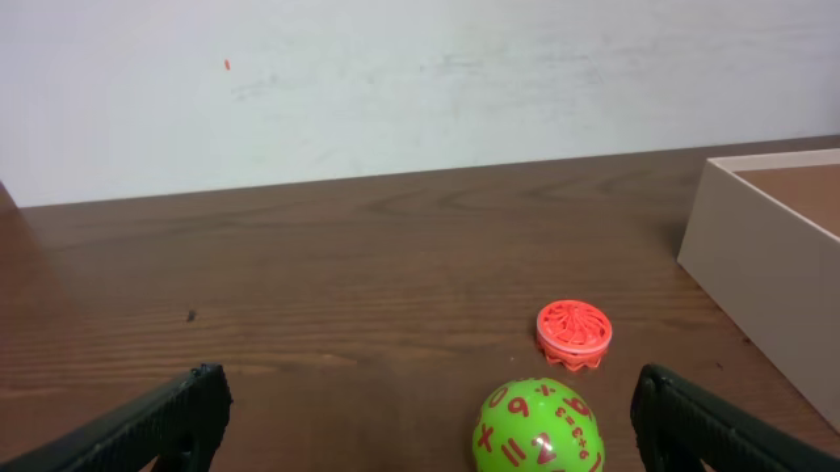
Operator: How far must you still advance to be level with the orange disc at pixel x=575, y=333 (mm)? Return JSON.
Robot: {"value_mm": 168}
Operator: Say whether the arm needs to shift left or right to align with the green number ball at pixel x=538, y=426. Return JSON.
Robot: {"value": "right"}
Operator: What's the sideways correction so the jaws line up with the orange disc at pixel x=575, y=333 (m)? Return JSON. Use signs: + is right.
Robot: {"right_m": 0.107}
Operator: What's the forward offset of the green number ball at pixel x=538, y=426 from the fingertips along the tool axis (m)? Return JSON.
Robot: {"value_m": 0.069}
